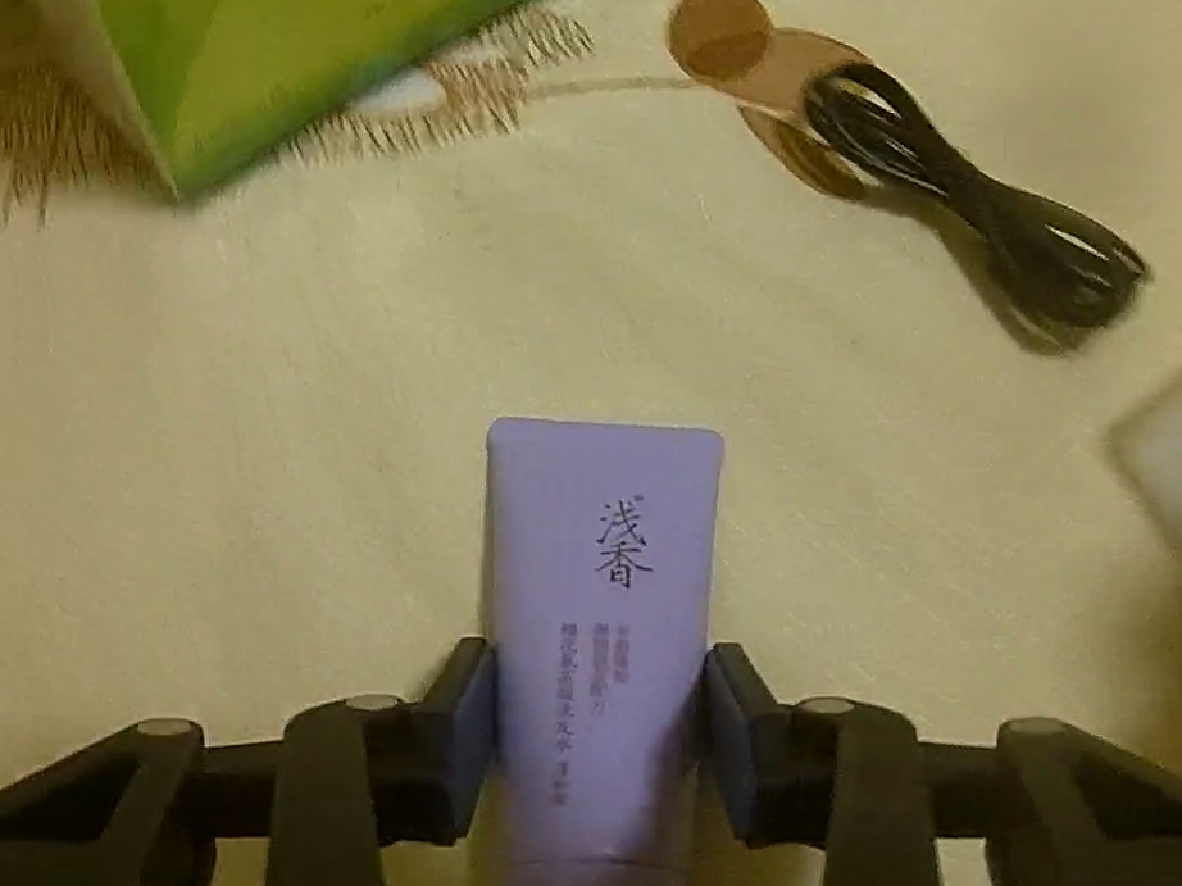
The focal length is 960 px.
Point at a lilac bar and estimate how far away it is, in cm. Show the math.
Position in the image: (605, 516)
Endpoints: (497, 668), (698, 679)
Size in the image = √((698 − 497)² + (679 − 668)²) = 201 px
Actual size ≈ 3.0 cm
Distance = focal length × actual size ÷ size in the image = 960 × 3.0 ÷ 201 = 14.3 cm
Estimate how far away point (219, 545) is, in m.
0.178
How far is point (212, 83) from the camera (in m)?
0.193
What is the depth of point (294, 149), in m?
0.226
